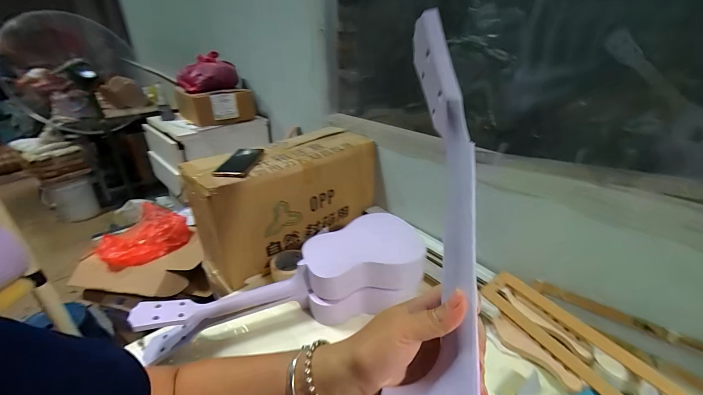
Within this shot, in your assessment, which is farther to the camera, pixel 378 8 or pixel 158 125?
pixel 158 125

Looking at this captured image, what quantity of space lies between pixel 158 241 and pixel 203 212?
1.409 ft

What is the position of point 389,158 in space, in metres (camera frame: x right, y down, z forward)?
(0.121, -0.124, 0.964)

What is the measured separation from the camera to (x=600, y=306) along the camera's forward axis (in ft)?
1.983

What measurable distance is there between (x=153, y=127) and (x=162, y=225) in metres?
0.574

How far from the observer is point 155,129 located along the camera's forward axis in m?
1.337

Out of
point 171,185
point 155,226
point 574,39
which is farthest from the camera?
point 171,185

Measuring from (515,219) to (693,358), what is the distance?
347 millimetres

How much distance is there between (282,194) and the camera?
74.9 cm

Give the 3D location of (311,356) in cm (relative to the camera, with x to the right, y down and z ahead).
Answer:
(-3.2, 12.8, 24.3)

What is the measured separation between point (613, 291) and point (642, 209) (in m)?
0.218

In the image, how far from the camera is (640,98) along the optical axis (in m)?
0.779

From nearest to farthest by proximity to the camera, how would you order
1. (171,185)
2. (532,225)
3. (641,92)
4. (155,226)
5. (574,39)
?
1. (532,225)
2. (641,92)
3. (574,39)
4. (155,226)
5. (171,185)

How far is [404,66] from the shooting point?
1342 mm

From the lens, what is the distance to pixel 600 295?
0.662 m

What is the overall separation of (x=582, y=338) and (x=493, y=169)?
1.240 ft

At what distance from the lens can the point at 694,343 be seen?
1.637ft

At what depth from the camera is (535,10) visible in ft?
2.796

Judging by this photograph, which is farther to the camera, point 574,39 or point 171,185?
point 171,185

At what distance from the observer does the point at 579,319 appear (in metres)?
0.617

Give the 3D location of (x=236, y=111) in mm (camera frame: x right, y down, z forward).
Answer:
(-503, -376, 1318)

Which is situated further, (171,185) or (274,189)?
(171,185)

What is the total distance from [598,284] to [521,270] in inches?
5.83
